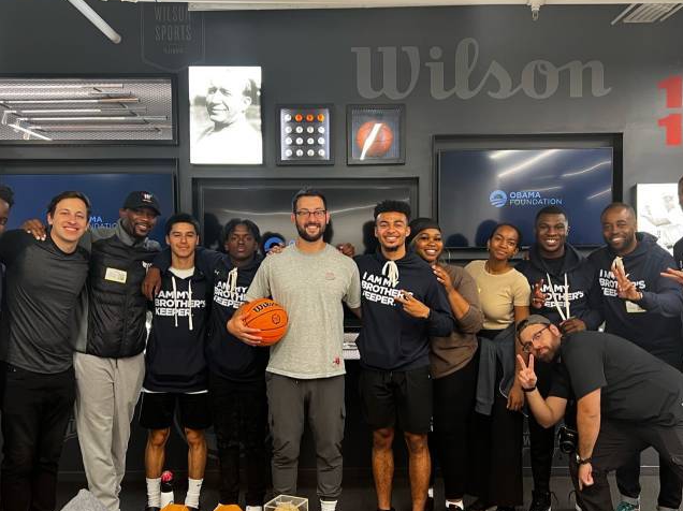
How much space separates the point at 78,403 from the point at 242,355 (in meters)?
0.92

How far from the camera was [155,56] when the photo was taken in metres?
4.50

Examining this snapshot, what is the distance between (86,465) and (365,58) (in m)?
3.16

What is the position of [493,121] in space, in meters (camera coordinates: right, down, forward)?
(1.07, -0.94, 4.56)

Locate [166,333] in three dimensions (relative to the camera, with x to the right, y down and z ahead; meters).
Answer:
(-0.99, 0.44, 3.66)

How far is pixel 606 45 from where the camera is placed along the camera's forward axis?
4.56 metres

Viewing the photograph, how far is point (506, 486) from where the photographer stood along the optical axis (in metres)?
3.71

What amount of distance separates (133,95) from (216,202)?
93cm

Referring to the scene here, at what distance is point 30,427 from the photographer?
331 cm

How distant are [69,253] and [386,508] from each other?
2277 mm

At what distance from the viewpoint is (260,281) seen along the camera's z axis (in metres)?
3.46

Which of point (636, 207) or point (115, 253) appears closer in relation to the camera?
point (115, 253)

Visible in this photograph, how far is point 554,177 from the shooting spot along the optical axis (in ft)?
14.9

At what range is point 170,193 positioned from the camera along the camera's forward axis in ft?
14.7

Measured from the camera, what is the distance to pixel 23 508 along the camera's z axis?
129 inches

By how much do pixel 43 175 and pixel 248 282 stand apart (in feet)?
6.15

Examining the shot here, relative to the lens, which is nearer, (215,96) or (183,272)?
(183,272)

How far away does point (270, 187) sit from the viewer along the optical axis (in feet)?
14.8

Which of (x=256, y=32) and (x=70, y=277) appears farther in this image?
(x=256, y=32)

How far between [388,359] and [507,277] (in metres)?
0.90

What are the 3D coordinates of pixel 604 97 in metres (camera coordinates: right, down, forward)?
(1.84, -1.11, 4.56)
